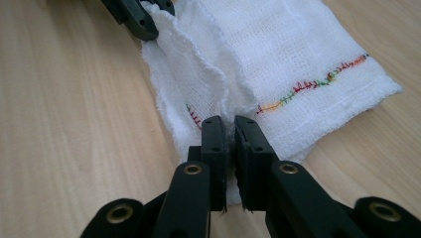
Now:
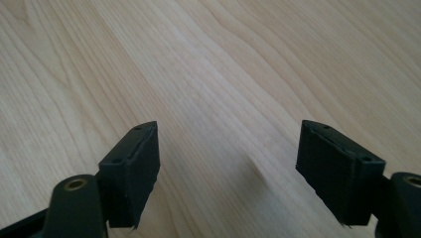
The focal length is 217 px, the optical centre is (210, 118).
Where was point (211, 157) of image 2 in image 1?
out of view
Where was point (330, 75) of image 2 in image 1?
out of view
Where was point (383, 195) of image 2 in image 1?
on the gripper
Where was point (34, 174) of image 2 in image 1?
out of view
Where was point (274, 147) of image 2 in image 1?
out of view
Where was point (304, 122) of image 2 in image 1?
on the gripper
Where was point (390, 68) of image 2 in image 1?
out of view
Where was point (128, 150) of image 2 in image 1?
on the gripper
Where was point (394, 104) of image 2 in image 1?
out of view
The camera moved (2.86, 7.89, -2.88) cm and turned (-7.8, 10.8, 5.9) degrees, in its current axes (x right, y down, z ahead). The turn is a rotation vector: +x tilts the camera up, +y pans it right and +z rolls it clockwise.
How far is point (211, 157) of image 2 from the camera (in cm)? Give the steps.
In image 1: out of view, so can't triangulate
Depth ≈ 12.3 cm
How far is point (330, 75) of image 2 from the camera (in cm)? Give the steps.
In image 1: out of view, so can't triangulate
Depth ≈ 16.0 cm
